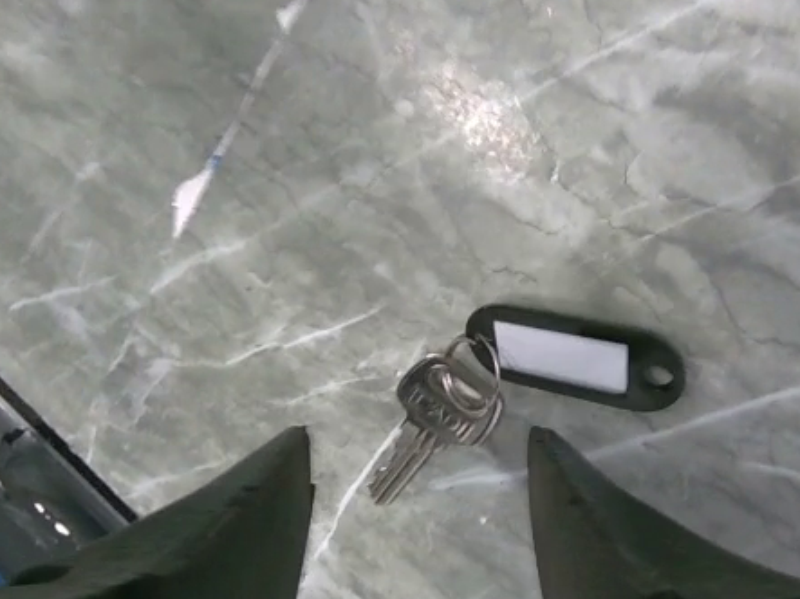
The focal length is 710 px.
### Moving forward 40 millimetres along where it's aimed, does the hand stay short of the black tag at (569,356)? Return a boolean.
False

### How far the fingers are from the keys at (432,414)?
28 millimetres

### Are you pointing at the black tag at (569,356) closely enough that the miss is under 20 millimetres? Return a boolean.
False

